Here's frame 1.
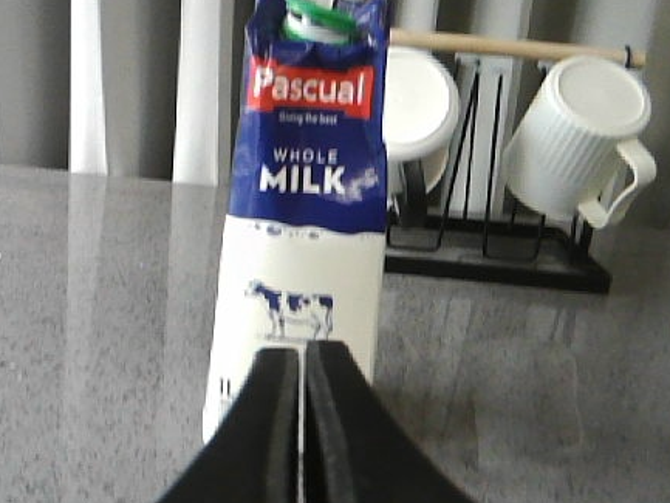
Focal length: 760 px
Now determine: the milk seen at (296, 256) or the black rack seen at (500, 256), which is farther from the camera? black rack
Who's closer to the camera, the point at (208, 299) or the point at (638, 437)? point at (638, 437)
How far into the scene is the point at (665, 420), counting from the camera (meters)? 0.418
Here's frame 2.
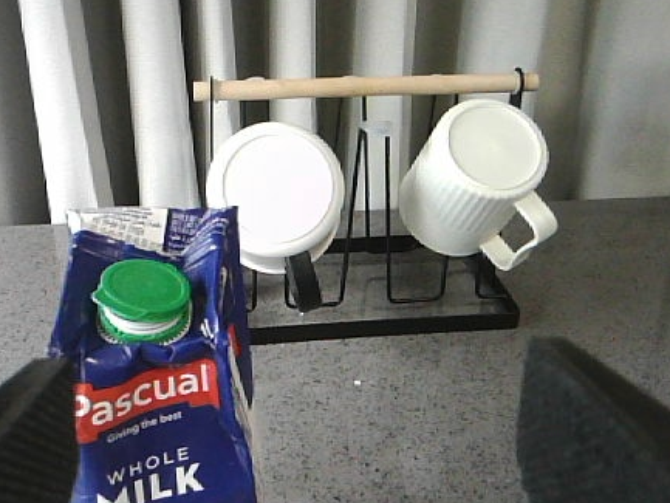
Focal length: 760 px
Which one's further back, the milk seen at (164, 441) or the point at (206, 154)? point at (206, 154)
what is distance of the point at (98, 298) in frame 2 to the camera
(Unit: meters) 0.244
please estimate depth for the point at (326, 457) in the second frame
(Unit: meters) 0.453
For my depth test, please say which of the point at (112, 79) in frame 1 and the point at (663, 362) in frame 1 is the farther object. point at (112, 79) in frame 1
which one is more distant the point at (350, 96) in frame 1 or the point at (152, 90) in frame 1 point at (152, 90) in frame 1
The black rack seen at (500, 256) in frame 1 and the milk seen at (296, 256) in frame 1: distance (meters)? 0.356
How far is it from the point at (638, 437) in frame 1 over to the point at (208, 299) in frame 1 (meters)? 0.267
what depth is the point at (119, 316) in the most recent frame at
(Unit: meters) 0.248
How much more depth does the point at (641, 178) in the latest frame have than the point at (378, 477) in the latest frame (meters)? 0.321
